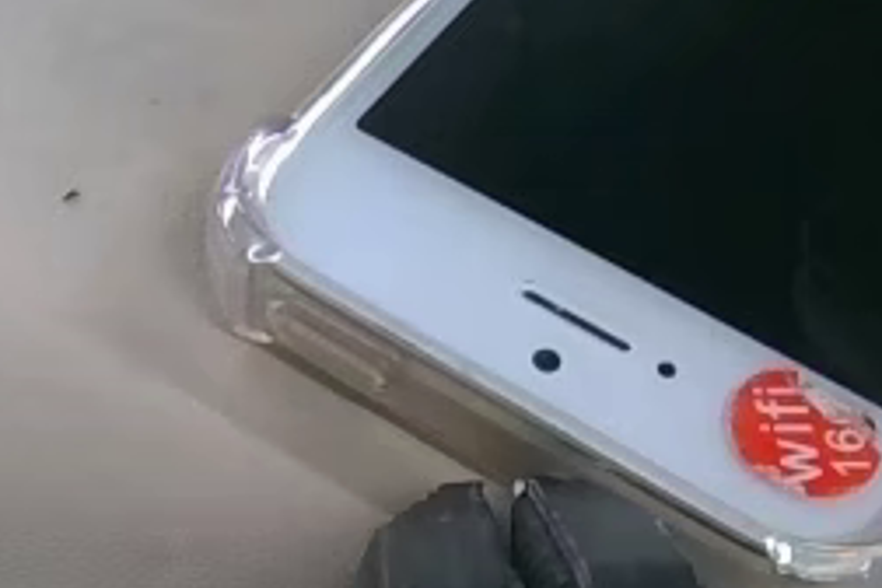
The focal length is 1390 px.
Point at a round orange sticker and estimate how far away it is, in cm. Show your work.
Position in the image: (799, 439)
Edges: (736, 392), (863, 486)
Apparent size = sqrt((863 - 736)^2 + (486 - 392)^2) = 158 px
Physical size: about 1.1 cm
Distance = focal length * physical size / apparent size = 1390 * 1.1 / 158 = 9.7 cm
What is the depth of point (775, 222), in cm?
11.3
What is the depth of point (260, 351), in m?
0.110
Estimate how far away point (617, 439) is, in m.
0.101
